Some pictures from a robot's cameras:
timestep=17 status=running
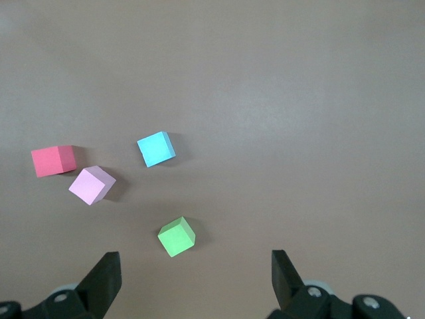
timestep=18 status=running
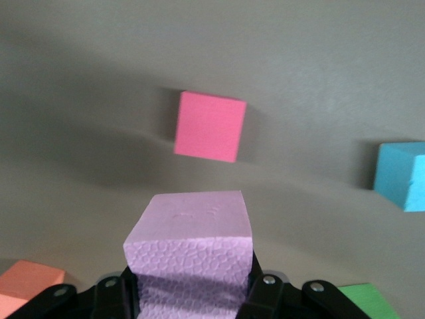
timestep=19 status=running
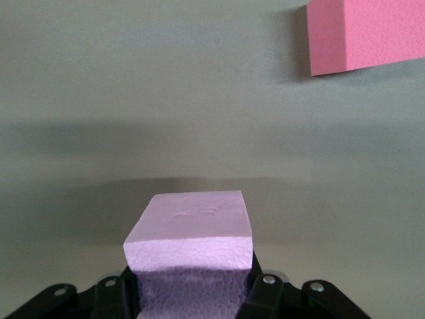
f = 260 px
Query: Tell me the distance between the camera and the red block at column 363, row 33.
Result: 16.6 centimeters
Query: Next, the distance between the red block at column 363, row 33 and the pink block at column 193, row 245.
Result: 16.9 centimeters
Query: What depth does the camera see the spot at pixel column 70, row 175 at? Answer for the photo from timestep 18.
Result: 32.0 centimeters
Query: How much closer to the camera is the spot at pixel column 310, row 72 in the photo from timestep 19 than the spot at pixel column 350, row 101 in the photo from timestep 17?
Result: 37.6 centimeters
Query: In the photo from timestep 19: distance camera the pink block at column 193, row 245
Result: 11.2 centimeters
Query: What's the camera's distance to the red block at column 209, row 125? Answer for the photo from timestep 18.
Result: 24.0 centimeters
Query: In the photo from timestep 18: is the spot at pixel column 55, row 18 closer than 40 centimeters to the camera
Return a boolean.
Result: true
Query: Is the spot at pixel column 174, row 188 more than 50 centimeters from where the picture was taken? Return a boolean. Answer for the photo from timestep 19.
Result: false
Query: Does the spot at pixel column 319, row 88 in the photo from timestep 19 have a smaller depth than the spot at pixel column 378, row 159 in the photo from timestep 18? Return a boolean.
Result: true
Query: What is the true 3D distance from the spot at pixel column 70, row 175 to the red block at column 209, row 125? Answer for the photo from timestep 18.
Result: 20.0 centimeters
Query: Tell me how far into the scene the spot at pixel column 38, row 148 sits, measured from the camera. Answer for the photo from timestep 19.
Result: 23.8 centimeters
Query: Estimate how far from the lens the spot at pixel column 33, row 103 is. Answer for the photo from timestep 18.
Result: 29.6 centimeters
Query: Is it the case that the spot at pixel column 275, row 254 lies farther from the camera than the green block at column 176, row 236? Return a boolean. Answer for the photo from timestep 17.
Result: false
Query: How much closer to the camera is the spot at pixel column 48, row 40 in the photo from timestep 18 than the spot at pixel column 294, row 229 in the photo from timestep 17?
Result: 35.4 centimeters
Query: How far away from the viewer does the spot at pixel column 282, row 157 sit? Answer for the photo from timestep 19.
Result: 24.6 centimeters
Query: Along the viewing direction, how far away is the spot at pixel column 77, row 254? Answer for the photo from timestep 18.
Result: 35.3 centimeters
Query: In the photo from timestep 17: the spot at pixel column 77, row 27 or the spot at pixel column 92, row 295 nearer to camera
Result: the spot at pixel column 92, row 295
